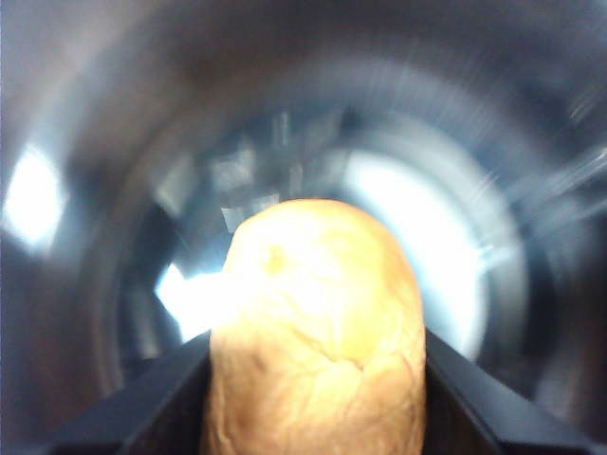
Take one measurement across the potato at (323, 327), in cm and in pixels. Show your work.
True size ≈ 4.5 cm
Edges: (214, 327), (424, 327)
Size in the image = 424 − 214 = 210 px
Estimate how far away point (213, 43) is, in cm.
13.6
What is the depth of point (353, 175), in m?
0.17
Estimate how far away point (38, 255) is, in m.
0.13
